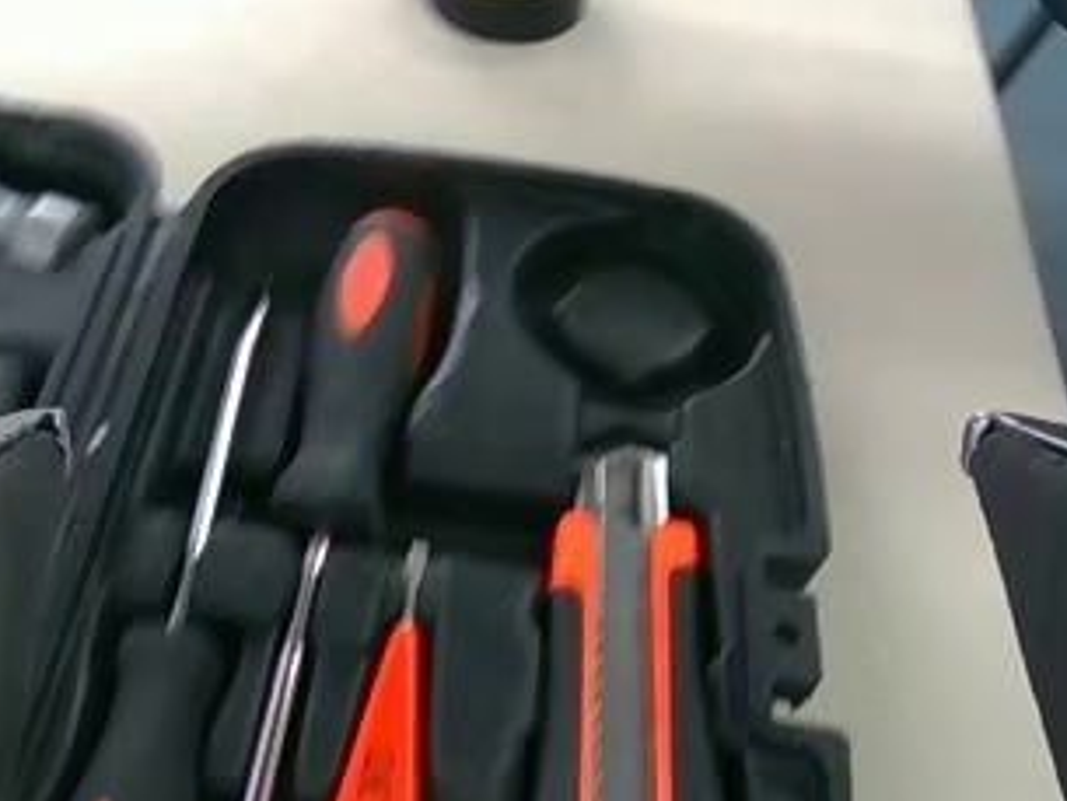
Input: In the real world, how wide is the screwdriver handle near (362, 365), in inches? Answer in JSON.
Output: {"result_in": 0.9}
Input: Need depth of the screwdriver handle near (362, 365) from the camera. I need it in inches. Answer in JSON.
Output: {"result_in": 11.7}
